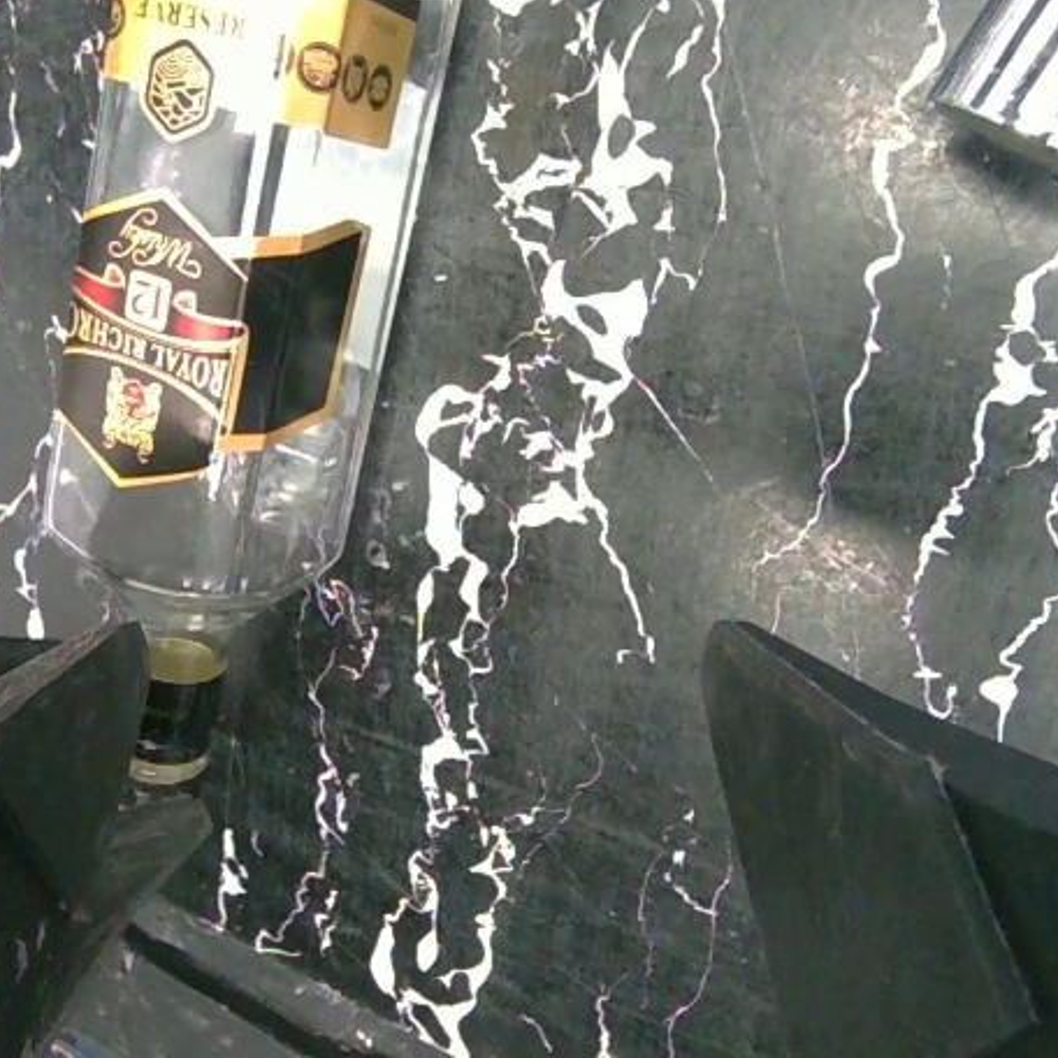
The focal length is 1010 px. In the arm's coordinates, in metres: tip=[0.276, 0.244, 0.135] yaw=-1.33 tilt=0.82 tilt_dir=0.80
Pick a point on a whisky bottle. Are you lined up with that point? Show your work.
Whisky bottle: pixel (279, 42)
Going straight down, the gripper lands at: (659, 499)
Gap right in the image ≈ -0.062 m
Gap up in the image ≈ 0.101 m
Image right, in the arm's axes = (cos(yaw), sin(yaw)) = (cos(-1.33), sin(-1.33)) = (0.238, -0.971)
Image up, in the arm's axes = (-sin(yaw), cos(yaw)) = (0.971, 0.238)
Move = gap right · image right + gap up · image up = -0.062 · (0.238, -0.971) + 0.101 · (0.971, 0.238) = (0.083, 0.084) m
Goal = tip + move = (0.276, 0.244) + (0.083, 0.084) = (0.359, 0.328) m
Length of the move = √(0.083² + 0.084²) = 0.118 m
Lined up (within 0.02 m)? 0.118 ≥ 0.02, so no
